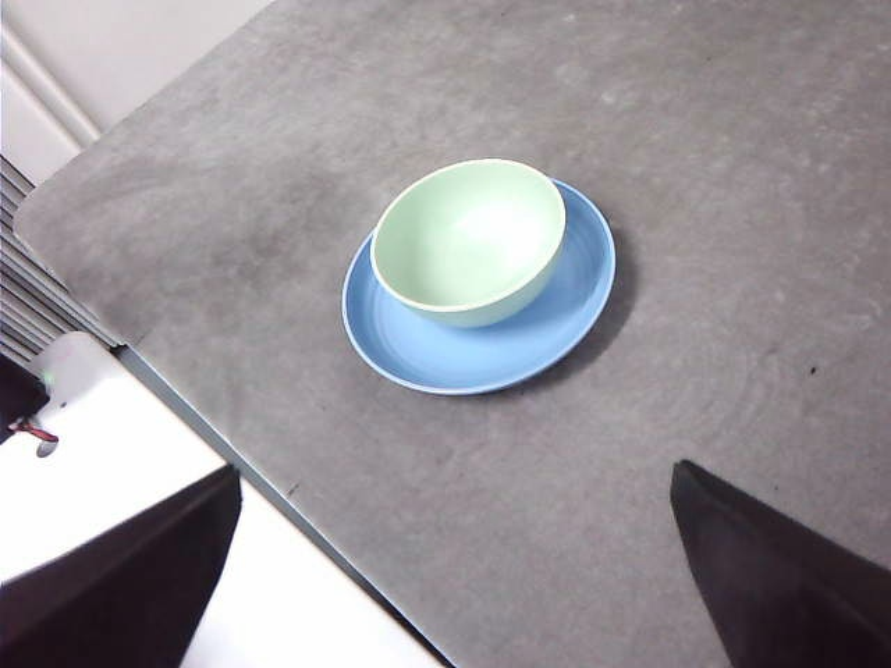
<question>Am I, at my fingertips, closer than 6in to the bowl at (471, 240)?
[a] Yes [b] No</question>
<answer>b</answer>
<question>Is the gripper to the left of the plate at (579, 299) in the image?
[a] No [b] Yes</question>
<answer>b</answer>
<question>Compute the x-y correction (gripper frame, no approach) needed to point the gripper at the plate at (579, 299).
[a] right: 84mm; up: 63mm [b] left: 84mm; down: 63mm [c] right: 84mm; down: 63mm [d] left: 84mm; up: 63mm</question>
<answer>c</answer>
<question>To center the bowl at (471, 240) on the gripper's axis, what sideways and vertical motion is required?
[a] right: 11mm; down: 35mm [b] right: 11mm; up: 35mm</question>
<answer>a</answer>
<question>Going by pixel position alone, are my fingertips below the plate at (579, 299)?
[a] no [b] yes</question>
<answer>b</answer>
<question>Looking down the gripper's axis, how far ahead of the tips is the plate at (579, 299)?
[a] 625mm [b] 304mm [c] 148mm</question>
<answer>b</answer>
